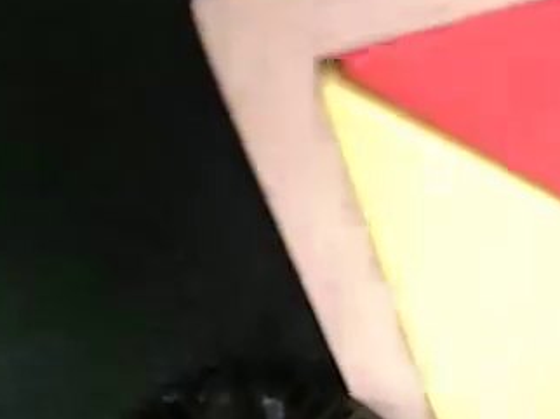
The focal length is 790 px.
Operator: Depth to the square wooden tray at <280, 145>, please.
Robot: 96 millimetres.
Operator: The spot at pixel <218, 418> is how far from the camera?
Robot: 113 millimetres.
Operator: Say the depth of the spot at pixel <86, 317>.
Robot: 122 millimetres.
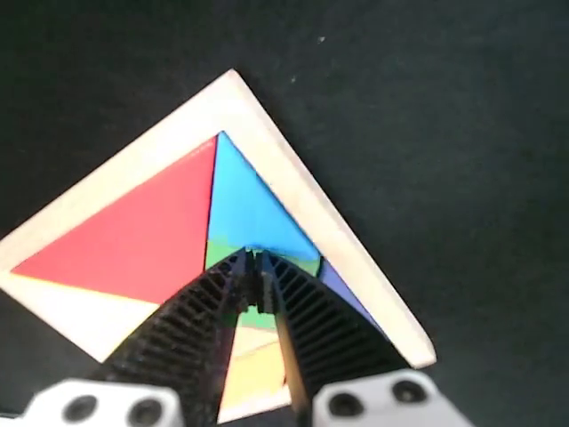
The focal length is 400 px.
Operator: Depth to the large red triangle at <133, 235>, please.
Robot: 141 millimetres.
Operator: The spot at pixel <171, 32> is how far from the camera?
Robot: 105 millimetres.
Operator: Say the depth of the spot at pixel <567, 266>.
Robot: 134 millimetres.
